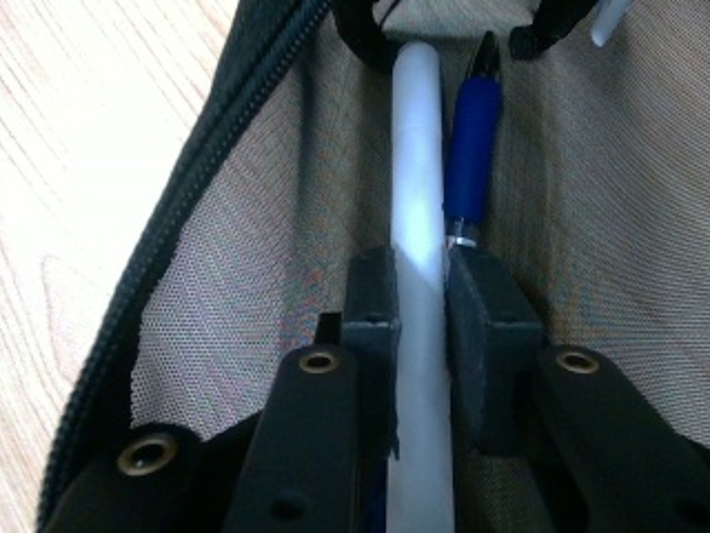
which is deeper the spot at (325, 383) or the spot at (633, 132)

spot at (633, 132)

Find the distance between the spot at (524, 98) and the camera. (in centimetres) Leave out the unit.

13.4

How far is the spot at (1, 169) from where the picture was taken in centimetres? Leave out the unit.

14.6

How far is the spot at (424, 423) from me, looking through this camera in centimetres? Leave out the unit.

8.6

Length of the straight line joining the spot at (1, 169) and the spot at (169, 449) in centimetres? Leave out the unit.

13.0

